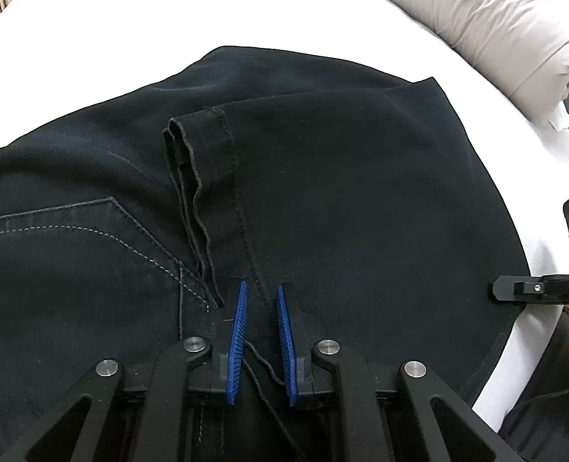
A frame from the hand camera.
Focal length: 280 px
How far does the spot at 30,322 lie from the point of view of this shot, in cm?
It's roughly 8.7 cm from the lens.
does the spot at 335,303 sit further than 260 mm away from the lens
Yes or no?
No
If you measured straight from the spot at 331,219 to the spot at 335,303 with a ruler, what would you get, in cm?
Estimated: 4.4 cm.
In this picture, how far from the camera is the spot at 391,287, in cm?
That's 14.0 cm.
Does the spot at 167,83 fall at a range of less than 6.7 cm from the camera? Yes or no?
No
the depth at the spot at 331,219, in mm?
About 147 mm from the camera.
